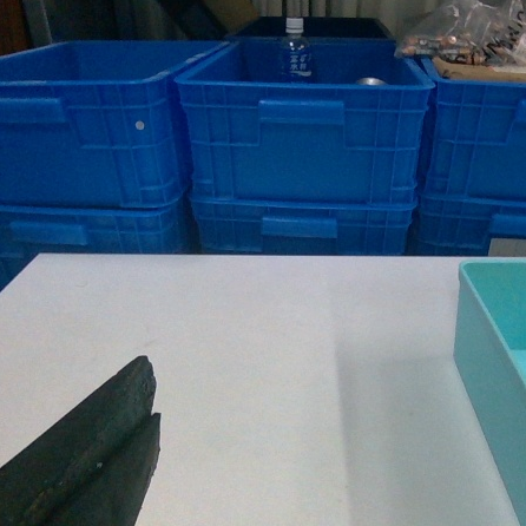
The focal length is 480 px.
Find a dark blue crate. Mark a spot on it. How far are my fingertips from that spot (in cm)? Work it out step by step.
Where the fingertips would meet: pixel (353, 362), depth ≈ 10.0 cm
Dark blue crate: pixel (270, 228), depth ≈ 65.6 cm
Forward = object depth − fingertip depth = 65.6 − 10.0 = 55.6 cm
Right of the fingertips ≈ -6.5 cm
Down from the fingertips ≈ -5.9 cm
Total distance = √(forward² + right² + down²) = √(55.6² + (-6.5)² + (-5.9)²) = 56.3 cm
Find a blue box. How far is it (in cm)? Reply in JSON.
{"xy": [2, 236], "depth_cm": 64.3}
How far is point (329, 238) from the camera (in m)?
0.668
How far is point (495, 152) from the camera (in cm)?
63.6
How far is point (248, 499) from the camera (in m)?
0.334
